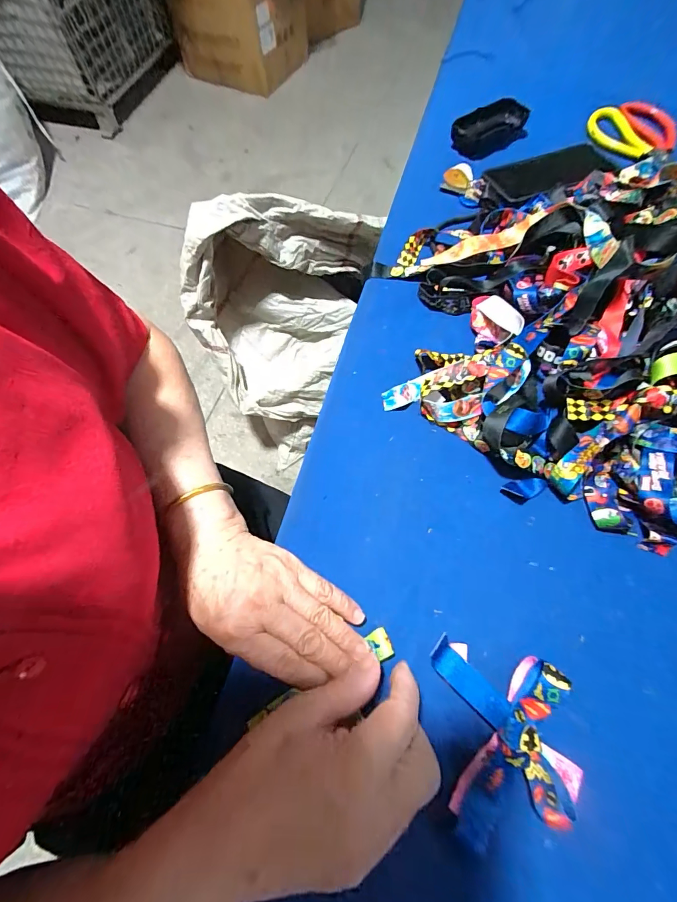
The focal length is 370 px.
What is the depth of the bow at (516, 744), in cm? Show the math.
Opposite edges: (445, 636), (470, 849)
Real size ≈ 14.7 cm
Apparent size = √((470 - 445)² + (849 - 636)²) = 214 px
Depth = focal length · real size / apparent size = 370 · 14.7 / 214 = 25.4 cm
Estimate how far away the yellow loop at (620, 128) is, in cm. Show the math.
Opposite edges: (595, 110), (637, 159)
Real size ≈ 9.0 cm
Apparent size = √((637 - 595)² + (159 - 110)²) = 65 px
Depth = focal length · real size / apparent size = 370 · 9.0 / 65 = 51.2 cm
